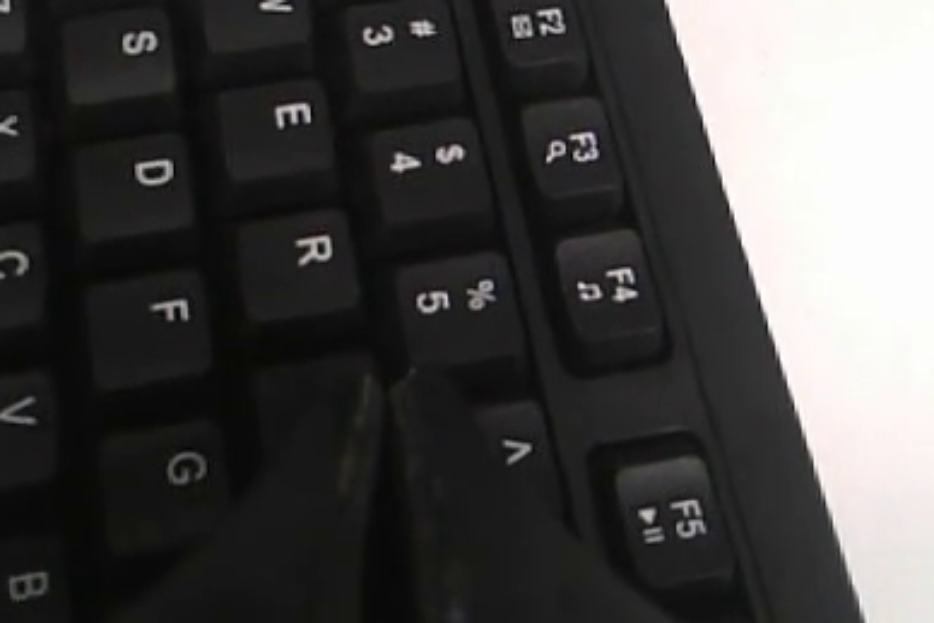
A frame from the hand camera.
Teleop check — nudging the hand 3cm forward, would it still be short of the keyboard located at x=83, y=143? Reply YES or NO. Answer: YES
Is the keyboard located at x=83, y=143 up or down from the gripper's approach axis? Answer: Move the gripper up.
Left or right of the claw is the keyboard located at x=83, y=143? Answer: Left for the keyboard located at x=83, y=143.
